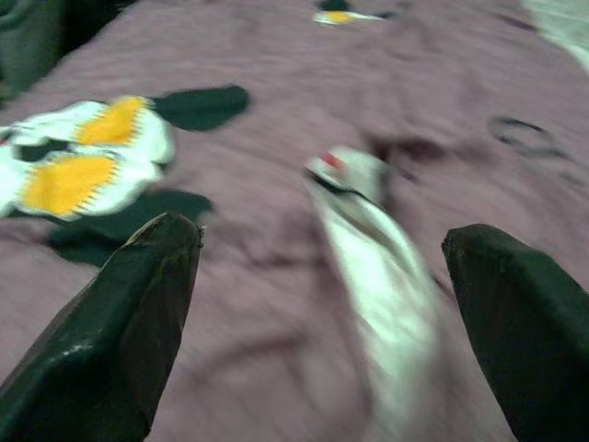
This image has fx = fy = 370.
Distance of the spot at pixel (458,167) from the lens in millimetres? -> 284 mm
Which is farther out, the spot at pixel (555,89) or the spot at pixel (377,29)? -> The spot at pixel (377,29)
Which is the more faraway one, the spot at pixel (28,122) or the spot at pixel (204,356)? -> The spot at pixel (28,122)
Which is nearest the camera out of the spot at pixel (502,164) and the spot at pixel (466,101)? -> The spot at pixel (502,164)
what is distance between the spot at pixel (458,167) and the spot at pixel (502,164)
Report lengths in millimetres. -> 33 mm
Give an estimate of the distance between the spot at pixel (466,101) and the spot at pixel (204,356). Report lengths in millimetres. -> 323 mm
